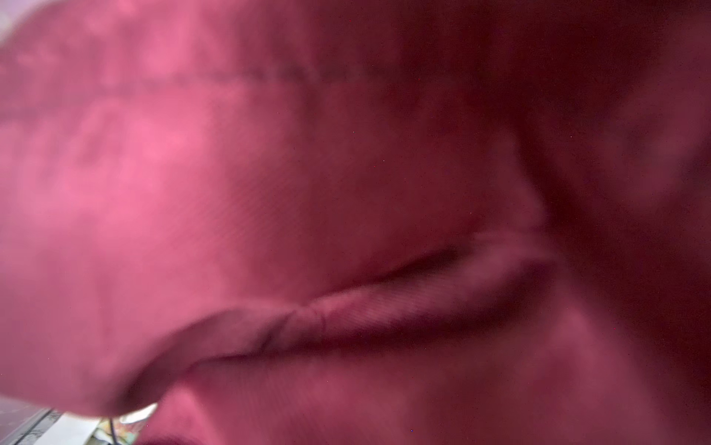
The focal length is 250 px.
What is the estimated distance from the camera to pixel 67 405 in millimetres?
63

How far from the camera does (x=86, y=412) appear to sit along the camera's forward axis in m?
0.063
